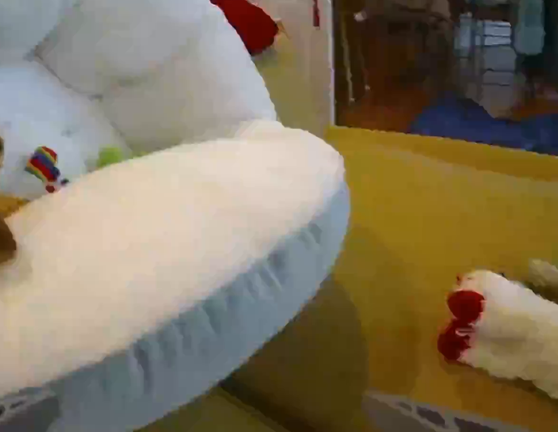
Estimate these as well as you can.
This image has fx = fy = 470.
From where the camera stands, is the surface at (x=441, y=209) or the surface at (x=121, y=284) closer? Answer in a sentence. The surface at (x=121, y=284) is nearer.
Judging from the image, how far is the surface at (x=533, y=344) from the surface at (x=441, y=209)? I need it in centimetres. No need to be exact. Tell me briefly. Just about 28 cm.
From where this photo was taken, how far away is the surface at (x=533, y=344)? I need it in centimetres. No need to be exact. Tell me briefly. Around 33 cm.
Estimate the distance that separates the surface at (x=247, y=374) and the surface at (x=418, y=81). I need it in centimetres. No need to be exact. Tell me briefly. ~379 cm
is the surface at (x=247, y=374) closer than 20 cm to the camera nope
From this vantage point, how far off is the surface at (x=293, y=94)? I need it in centimetres. No need to be exact. Tell me briefly. Roughly 88 cm from the viewpoint.
How far does the surface at (x=418, y=81) lie from the point of view of this shot? I need it in centimetres. No need to be exact. Answer in a sentence. Its depth is about 382 cm.
Along the viewing direction, how far away is the surface at (x=168, y=154)? I need it in centimetres. No need to be exact. Tell me briefly. Looks like 31 cm.
